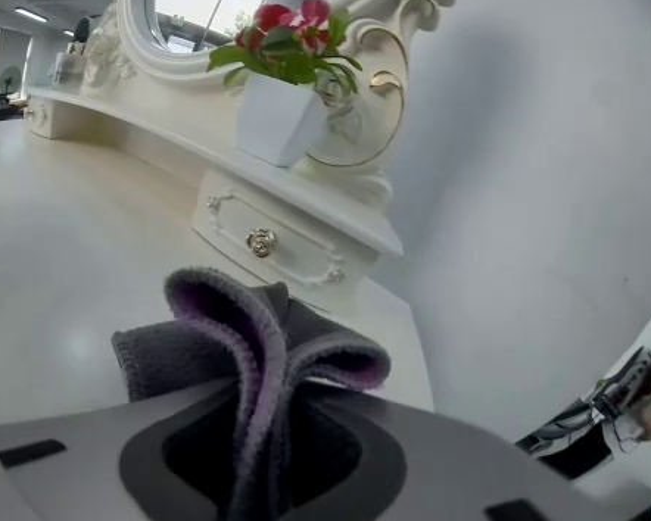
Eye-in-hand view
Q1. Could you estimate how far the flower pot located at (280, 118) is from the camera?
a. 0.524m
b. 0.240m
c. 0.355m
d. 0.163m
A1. d.

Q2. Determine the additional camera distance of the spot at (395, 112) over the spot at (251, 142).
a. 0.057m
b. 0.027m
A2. a.

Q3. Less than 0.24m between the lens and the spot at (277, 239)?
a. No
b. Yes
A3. b.

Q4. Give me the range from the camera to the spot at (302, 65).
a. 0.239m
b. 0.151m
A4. b.

